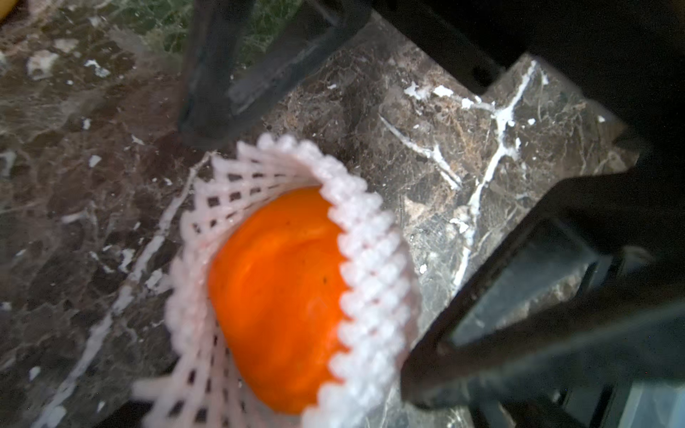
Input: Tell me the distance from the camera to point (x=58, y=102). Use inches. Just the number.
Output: 5.0
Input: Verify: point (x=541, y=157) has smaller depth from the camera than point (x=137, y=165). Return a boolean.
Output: False
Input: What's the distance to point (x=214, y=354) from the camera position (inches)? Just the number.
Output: 3.5
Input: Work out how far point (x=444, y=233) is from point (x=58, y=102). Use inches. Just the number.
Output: 9.1
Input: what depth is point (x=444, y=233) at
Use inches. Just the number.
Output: 6.1
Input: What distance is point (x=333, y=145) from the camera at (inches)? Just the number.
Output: 6.0
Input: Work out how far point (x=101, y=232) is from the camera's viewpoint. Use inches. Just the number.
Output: 4.8
